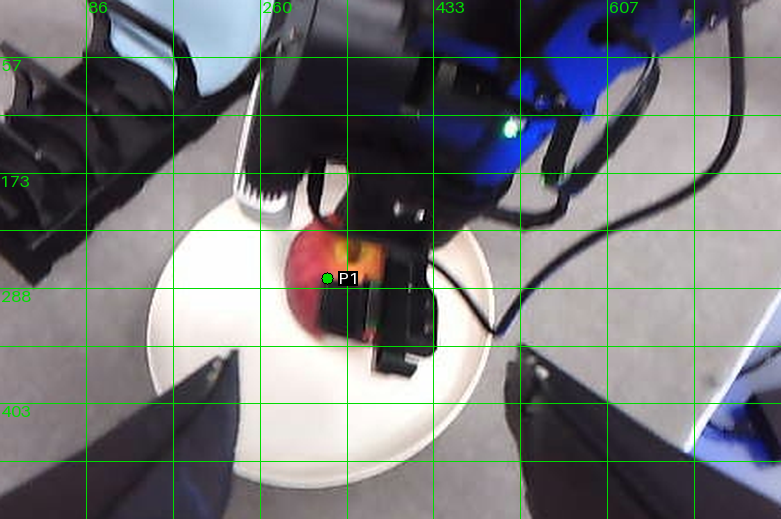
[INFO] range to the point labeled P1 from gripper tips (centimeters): 30.3
